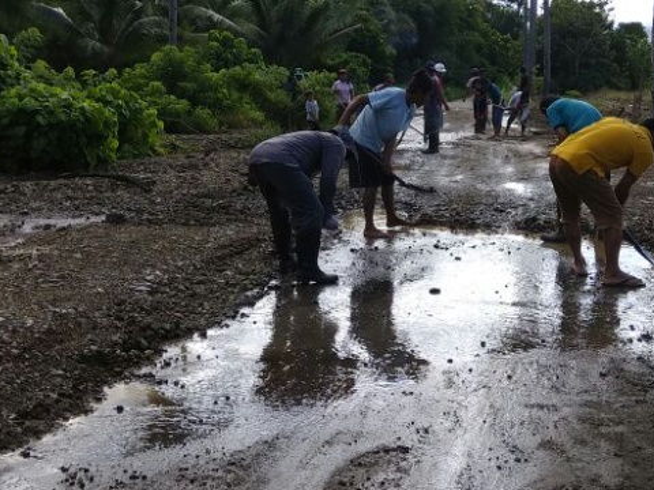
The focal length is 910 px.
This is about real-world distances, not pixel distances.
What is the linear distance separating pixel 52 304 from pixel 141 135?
8603 mm

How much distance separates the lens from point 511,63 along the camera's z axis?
196 feet

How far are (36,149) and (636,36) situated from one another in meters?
56.4

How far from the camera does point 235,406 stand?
474 centimetres

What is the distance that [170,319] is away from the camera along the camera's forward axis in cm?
606

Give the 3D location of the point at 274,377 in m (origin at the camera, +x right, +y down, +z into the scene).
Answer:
(-0.30, 0.75, 5.17)

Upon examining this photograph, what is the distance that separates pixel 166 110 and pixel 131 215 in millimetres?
9839

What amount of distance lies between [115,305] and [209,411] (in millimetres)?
1647

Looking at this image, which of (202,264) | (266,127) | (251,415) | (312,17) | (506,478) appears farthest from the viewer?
(312,17)

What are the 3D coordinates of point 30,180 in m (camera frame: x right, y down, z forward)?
(-3.73, -0.82, 11.65)

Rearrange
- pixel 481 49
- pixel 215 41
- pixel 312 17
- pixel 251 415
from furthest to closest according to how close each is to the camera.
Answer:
1. pixel 481 49
2. pixel 312 17
3. pixel 215 41
4. pixel 251 415

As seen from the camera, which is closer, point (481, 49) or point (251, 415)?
point (251, 415)

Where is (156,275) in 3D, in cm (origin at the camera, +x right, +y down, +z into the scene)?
(-129, 23, 692)

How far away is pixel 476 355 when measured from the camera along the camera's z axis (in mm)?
5498

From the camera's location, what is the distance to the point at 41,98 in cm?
1222

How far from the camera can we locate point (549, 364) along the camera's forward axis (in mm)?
5331

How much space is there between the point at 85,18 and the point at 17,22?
2092 mm

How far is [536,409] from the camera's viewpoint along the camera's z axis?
462cm

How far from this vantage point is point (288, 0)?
31161 millimetres

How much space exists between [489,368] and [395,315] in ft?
3.93

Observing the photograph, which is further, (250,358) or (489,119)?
(489,119)

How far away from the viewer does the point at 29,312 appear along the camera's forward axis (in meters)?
5.68
